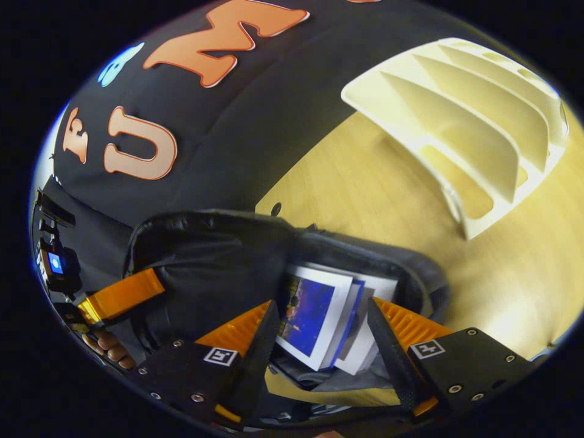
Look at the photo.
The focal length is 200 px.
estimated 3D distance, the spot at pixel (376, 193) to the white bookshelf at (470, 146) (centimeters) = 19.7
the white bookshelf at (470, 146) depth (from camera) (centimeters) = 17.6
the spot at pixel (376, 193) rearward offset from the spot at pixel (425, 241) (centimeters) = 10.5
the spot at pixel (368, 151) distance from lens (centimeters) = 38.6
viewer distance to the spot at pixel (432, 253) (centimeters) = 20.8
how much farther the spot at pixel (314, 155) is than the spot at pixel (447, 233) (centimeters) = 37.5
